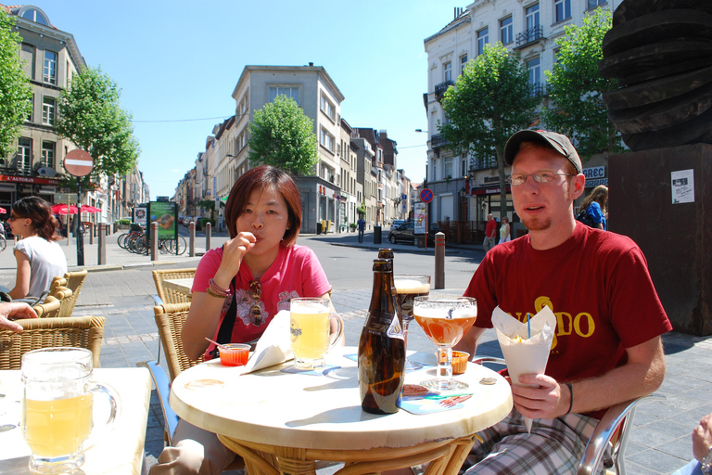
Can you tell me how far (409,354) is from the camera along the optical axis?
72.9 inches

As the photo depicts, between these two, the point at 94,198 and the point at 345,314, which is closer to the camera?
the point at 345,314

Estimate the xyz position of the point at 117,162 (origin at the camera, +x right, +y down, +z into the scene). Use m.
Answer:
(-16.21, -5.07, 31.92)

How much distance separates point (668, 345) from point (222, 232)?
4084 centimetres

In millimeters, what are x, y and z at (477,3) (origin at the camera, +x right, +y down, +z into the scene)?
(8018, -15396, 30922)

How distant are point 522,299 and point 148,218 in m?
17.2

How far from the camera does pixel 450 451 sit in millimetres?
1190

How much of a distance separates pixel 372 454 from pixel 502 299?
41.7 inches

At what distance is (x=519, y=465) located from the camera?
58.0 inches

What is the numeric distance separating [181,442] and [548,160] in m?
1.62

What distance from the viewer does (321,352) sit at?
1.61 metres

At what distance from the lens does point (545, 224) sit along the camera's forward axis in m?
1.81

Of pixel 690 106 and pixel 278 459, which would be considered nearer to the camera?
pixel 278 459

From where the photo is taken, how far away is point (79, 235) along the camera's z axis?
12164mm

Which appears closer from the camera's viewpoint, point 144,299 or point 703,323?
point 703,323

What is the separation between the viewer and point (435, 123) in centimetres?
3584

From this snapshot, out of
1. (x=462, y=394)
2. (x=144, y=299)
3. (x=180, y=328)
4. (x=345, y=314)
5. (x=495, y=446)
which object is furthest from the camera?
(x=144, y=299)

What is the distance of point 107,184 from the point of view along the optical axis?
182 ft

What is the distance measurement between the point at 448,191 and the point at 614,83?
50.5ft

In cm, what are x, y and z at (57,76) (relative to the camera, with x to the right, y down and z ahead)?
(-2090, -1128, 3297)

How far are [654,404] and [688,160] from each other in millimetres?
3056

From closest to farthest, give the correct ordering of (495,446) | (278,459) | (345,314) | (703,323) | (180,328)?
(278,459) < (495,446) < (180,328) < (703,323) < (345,314)

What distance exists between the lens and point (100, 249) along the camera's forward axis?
1290 cm
